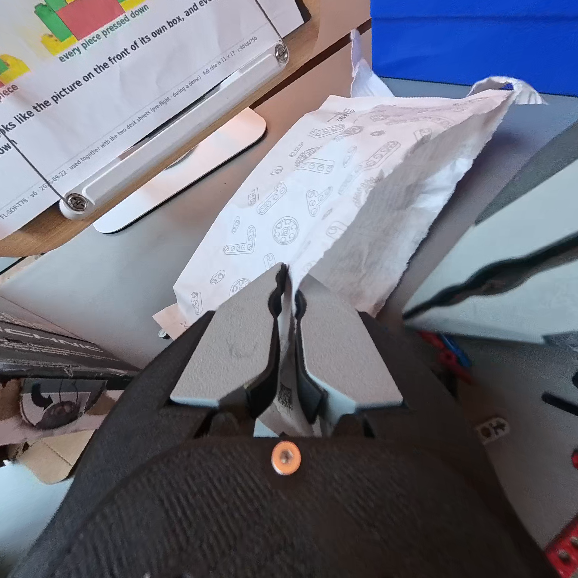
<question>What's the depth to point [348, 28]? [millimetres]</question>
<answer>340 mm.</answer>
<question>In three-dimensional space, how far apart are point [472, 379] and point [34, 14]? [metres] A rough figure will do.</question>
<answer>0.33 m.</answer>
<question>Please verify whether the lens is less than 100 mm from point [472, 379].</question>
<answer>No.</answer>
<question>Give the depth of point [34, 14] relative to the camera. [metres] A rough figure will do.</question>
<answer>0.14 m.</answer>
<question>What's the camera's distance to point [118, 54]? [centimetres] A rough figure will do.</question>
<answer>16 cm.</answer>
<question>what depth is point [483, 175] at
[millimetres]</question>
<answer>194 mm.</answer>
